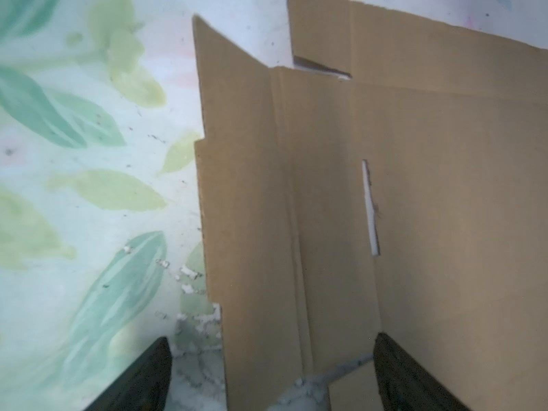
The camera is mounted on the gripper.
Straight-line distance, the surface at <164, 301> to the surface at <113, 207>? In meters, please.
The distance is about 0.045 meters.
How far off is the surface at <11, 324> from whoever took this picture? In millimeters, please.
83 millimeters or so.
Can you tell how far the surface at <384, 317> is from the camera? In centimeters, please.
About 13.9 centimeters.
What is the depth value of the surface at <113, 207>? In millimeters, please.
Approximately 100 millimeters.
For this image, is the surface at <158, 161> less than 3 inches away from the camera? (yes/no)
no
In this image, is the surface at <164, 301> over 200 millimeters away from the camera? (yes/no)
no
